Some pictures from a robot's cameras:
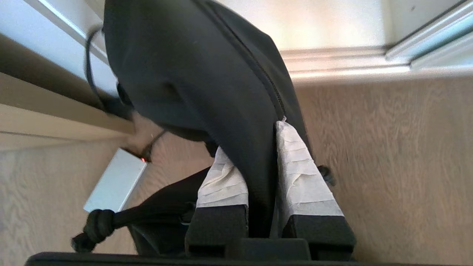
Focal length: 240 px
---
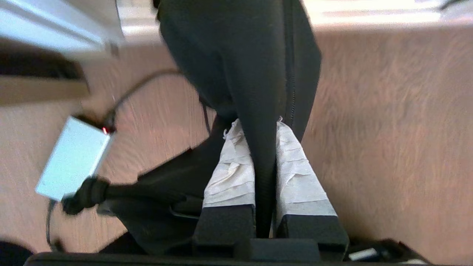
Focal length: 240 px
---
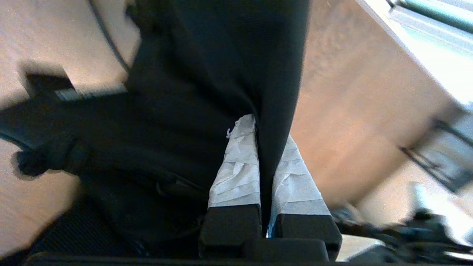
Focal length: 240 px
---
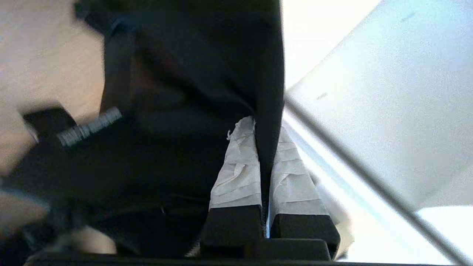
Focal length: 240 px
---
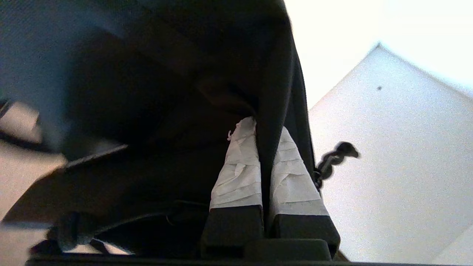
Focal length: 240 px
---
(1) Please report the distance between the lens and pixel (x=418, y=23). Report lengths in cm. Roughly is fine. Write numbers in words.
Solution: fifty-nine centimetres
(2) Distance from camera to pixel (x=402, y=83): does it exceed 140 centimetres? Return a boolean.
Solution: false
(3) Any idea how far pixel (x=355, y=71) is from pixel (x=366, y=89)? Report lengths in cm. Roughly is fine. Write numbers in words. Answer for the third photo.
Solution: twenty centimetres
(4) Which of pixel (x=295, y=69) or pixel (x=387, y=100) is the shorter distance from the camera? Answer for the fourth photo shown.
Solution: pixel (x=387, y=100)
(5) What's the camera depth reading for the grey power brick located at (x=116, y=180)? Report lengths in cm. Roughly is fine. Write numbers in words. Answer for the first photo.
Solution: seventy-five centimetres
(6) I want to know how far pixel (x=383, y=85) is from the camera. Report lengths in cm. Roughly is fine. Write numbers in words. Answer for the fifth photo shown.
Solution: seventy-one centimetres
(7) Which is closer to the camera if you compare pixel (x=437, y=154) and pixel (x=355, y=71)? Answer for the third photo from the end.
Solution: pixel (x=355, y=71)
